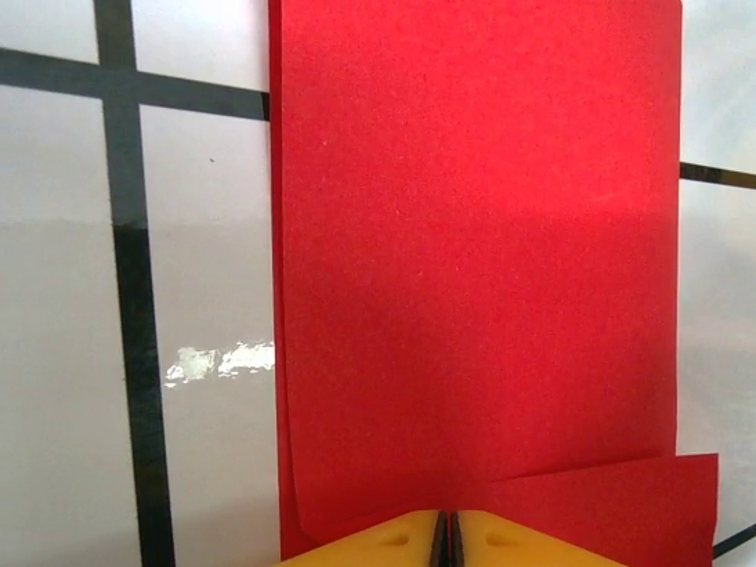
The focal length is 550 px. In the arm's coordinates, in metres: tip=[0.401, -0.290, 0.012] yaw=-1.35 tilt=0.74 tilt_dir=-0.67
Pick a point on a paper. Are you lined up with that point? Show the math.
Paper: pixel (470, 249)
Where the gripper would land, going straight down: (439, 529)
Gap right in the picture: about 0.005 m
Gap up in the picture: about 0.049 m
Picture right, in the arm's axes = (cos(yaw), sin(yaw)) = (cos(-1.35), sin(-1.35)) = (0.219, -0.976)
Picture up, in the arm's axes = (-sin(yaw), cos(yaw)) = (0.976, 0.219)
Move = gap right * picture right + gap up * picture up = 0.005 * (0.219, -0.976) + 0.049 * (0.976, 0.219) = (0.049, 0.006) m
Target = tip + move = (0.401, -0.290) + (0.049, 0.006) = (0.450, -0.284) m
Distance to move = sqrt(0.049^2 + 0.006^2) = 0.049 m
Lined up (within 0.02 m)? 0.049 >= 0.02, so no
